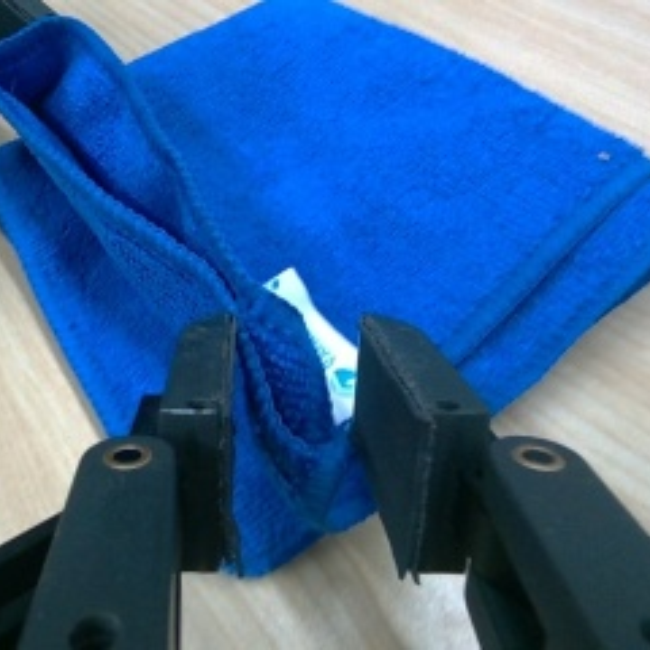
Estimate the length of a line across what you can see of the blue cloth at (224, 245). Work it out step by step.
True size ~ 14.1 cm
Edges: (76, 373), (450, 52)
Size in pixels = sqrt((450 - 76)**2 + (373 - 52)**2) = 493 px
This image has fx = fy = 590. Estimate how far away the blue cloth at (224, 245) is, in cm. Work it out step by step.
Depth = focal length * true size / size in pixels = 590 * 14.1 / 493 = 16.9 cm
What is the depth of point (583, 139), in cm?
14.6
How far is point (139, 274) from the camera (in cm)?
13.4
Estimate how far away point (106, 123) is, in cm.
15.0
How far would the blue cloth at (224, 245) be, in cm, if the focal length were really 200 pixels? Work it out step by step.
Depth = focal length * true size / size in pixels = 200 * 14.1 / 493 = 5.7 cm
